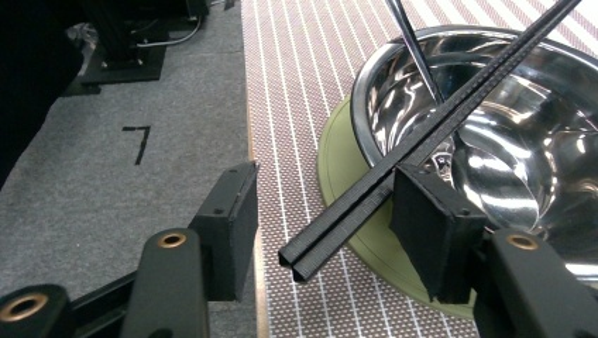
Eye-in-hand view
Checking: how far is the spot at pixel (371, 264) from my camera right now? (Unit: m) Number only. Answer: 0.144
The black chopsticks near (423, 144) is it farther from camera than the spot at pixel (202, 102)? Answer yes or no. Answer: no
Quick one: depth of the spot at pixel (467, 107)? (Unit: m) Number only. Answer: 0.106
